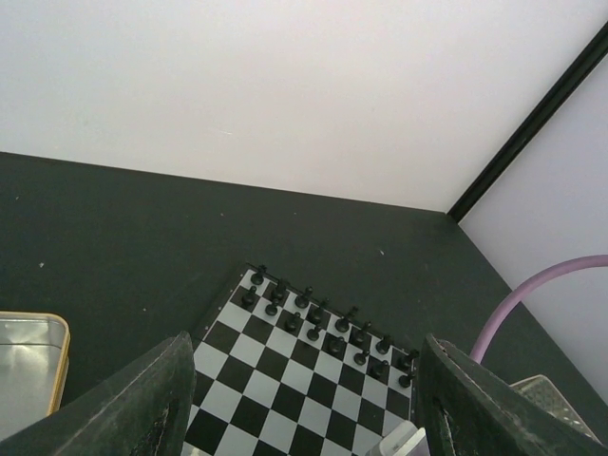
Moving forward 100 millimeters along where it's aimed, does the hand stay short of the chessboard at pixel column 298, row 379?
yes
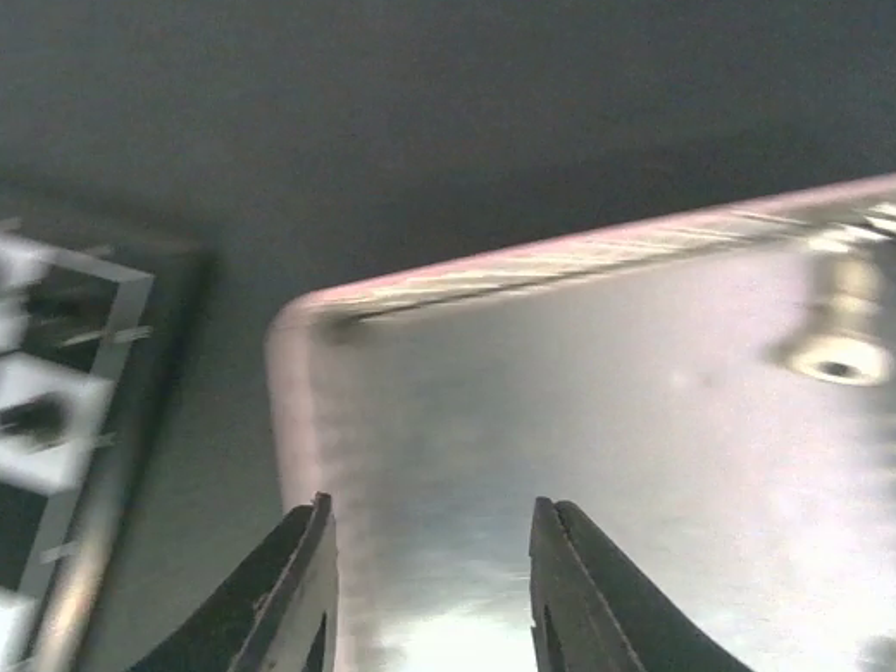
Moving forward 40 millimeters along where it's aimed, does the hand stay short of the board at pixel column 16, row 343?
yes
